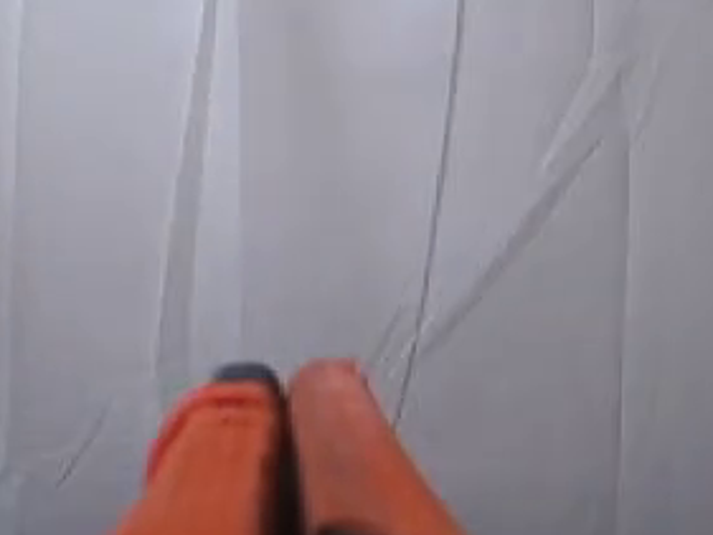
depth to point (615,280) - 84.9 centimetres
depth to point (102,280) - 82.6 centimetres
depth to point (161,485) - 9.3 centimetres
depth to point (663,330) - 85.9 centimetres
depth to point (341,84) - 81.2 centimetres
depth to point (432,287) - 84.1 centimetres
